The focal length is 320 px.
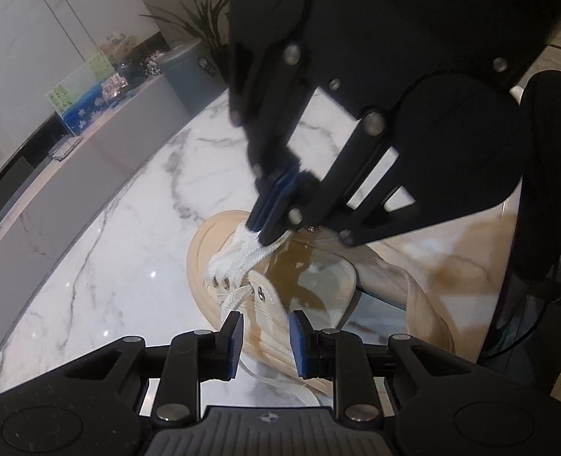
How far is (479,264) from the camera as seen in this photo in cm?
23.3

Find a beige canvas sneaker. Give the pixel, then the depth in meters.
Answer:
[270, 300], 0.186 meters

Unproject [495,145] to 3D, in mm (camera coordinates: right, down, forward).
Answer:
(55, -21, 67)

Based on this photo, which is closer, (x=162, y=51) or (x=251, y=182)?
(x=251, y=182)

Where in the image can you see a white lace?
(236, 257)

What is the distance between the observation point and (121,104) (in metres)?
1.342

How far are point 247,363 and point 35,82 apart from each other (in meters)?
1.669

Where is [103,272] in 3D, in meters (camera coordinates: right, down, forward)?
(-0.246, 0.060, 0.398)

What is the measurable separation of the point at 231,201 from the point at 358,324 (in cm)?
22.5

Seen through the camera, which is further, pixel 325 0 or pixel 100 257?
pixel 100 257

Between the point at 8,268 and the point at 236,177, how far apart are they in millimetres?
1336

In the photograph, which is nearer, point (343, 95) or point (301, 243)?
point (343, 95)

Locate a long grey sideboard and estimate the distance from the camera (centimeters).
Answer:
(59, 196), 119.3 centimeters

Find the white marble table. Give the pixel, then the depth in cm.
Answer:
[111, 257], 41.3 cm

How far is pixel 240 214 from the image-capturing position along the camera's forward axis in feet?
0.939

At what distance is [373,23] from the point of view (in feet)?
0.252

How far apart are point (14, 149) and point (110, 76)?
618 mm

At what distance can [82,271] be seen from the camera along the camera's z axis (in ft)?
1.379

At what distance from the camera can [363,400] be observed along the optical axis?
64 millimetres

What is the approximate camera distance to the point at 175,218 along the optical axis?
41.2 centimetres

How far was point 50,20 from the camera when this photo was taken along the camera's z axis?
103.7 centimetres
